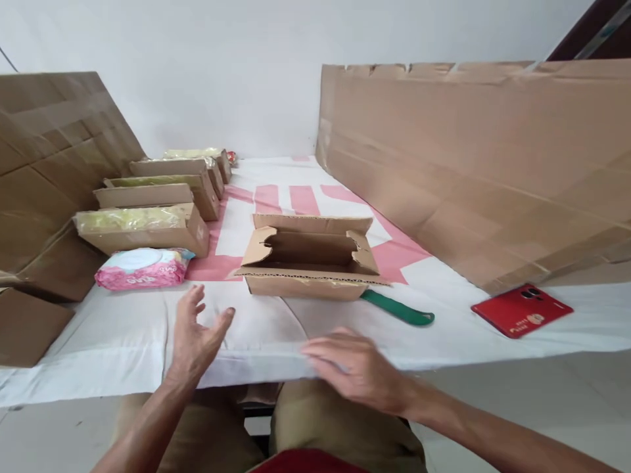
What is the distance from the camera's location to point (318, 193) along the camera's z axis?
30.71 inches

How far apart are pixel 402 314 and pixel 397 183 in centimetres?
40.5

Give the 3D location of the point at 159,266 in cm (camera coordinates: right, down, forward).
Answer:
(-31.4, 8.0, 36.8)

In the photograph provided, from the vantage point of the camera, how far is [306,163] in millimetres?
1027

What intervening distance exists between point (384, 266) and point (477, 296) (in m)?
0.185

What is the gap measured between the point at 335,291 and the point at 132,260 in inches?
16.26

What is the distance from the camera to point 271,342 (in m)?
0.354

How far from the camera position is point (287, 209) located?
2.146 ft

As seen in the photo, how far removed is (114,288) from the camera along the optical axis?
36.9 centimetres

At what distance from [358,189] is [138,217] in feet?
2.094

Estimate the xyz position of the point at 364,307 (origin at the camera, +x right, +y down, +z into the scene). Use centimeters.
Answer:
(9.2, 18.3, 42.8)

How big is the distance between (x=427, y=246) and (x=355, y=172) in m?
0.373

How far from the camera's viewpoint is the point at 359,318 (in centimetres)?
41.0

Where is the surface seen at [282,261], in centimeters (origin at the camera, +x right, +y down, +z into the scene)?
(-7.8, 7.9, 47.8)

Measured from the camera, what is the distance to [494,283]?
482 millimetres

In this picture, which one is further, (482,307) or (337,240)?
(482,307)

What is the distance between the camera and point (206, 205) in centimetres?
52.8

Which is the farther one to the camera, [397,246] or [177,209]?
[397,246]

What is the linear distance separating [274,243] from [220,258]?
0.548ft

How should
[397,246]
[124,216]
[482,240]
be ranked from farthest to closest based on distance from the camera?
[397,246] → [482,240] → [124,216]

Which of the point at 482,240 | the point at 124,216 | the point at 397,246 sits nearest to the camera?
the point at 124,216

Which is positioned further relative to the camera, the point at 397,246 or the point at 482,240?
the point at 397,246

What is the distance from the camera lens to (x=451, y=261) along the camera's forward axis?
53.4 centimetres
